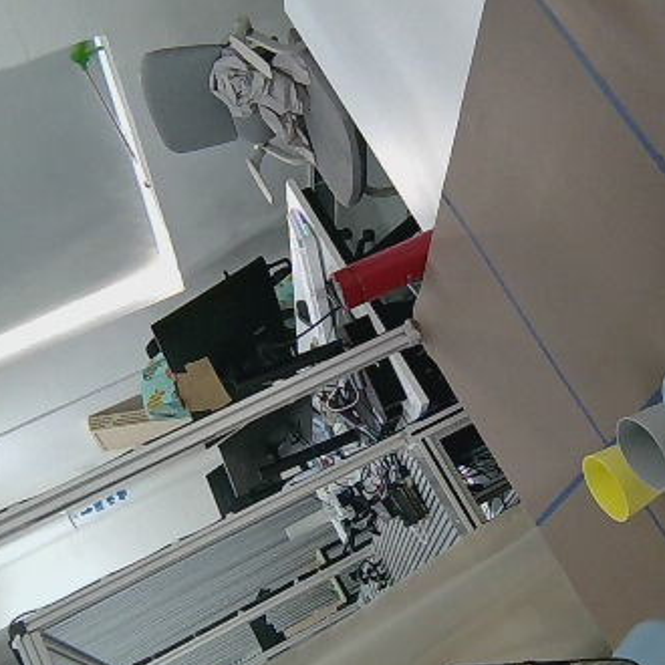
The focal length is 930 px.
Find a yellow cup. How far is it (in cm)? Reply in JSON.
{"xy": [619, 490], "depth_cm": 97.6}
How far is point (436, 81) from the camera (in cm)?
134.3
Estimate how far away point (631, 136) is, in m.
0.801
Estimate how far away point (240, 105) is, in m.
3.058
